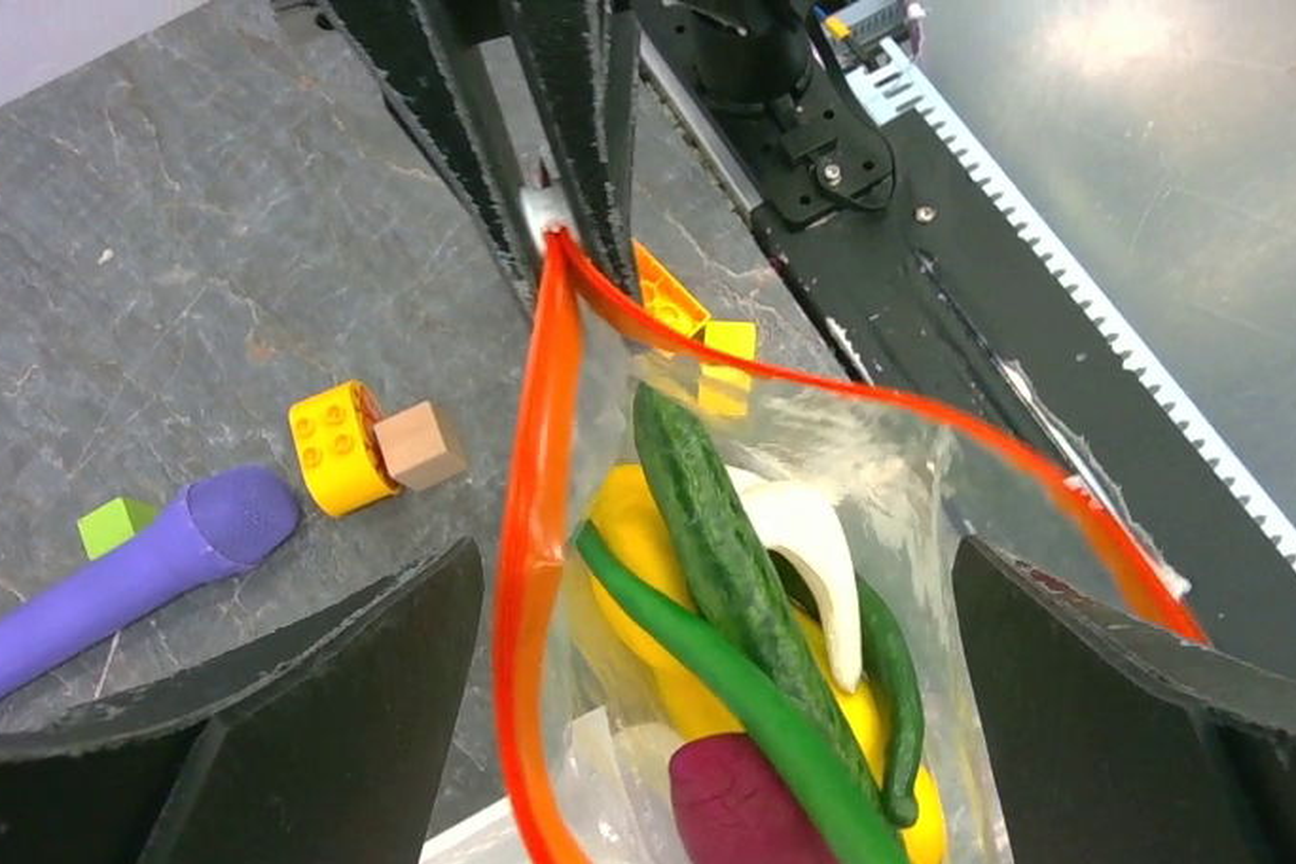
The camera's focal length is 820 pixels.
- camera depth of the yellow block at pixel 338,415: 39.3 cm.
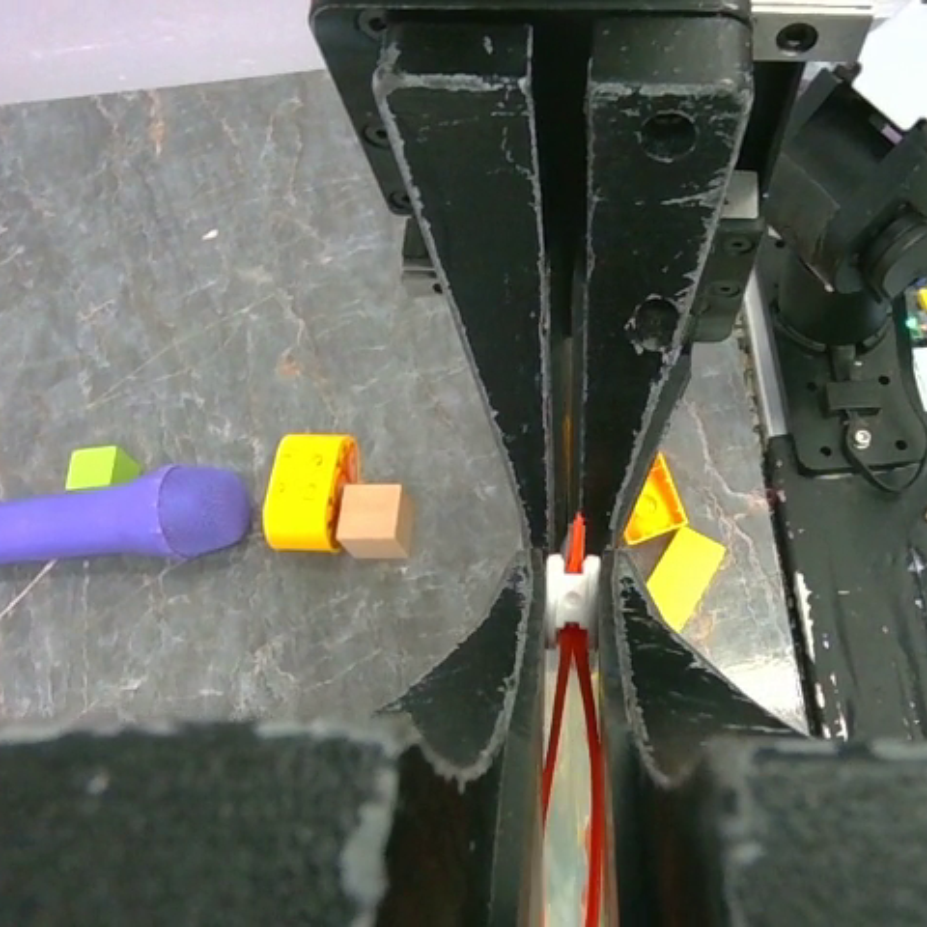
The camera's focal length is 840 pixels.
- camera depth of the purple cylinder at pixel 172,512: 40.8 cm.
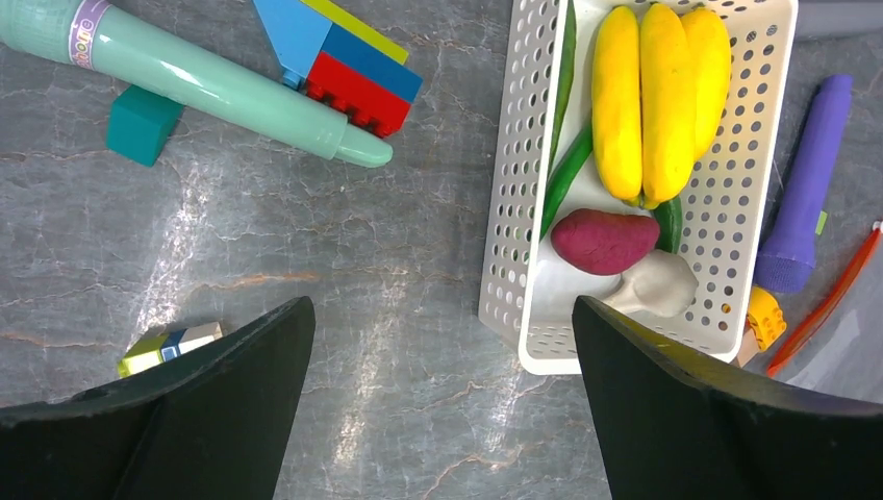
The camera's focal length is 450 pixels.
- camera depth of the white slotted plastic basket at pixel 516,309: 29.5 cm.
